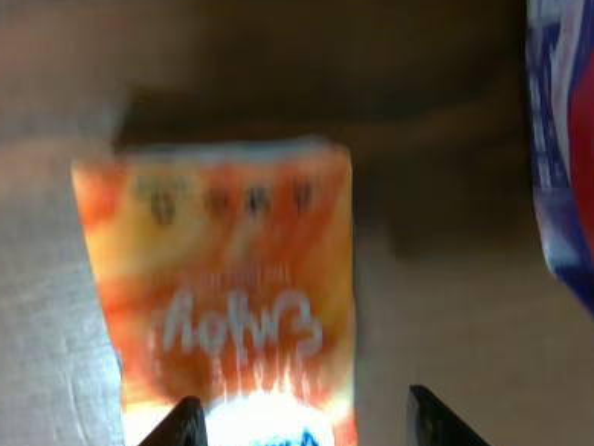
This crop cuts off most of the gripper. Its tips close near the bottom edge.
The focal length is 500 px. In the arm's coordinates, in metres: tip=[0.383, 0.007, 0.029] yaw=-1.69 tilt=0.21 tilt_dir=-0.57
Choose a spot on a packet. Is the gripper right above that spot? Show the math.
Packet: pixel (217, 222)
Spot straight below the gripper: (289, 411)
Gap right in the image ≈ -0.014 m
Gap up in the image ≈ 0.041 m
Image right, in the arm's axes = (cos(yaw), sin(yaw)) = (cos(-1.69), sin(-1.69)) = (-0.119, -0.993)
Image up, in the arm's axes = (-sin(yaw), cos(yaw)) = (0.993, -0.119)
Move = gap right × image right + gap up × image up = -0.014 × (-0.119, -0.993) + 0.041 × (0.993, -0.119) = (0.042, 0.009) m
Goal = tip + move = (0.383, 0.007) + (0.042, 0.009) = (0.425, 0.016) m
Length of the move = √(0.042² + 0.009²) = 0.043 m
Lined up (within 0.02 m)? 0.043 ≥ 0.02, so no
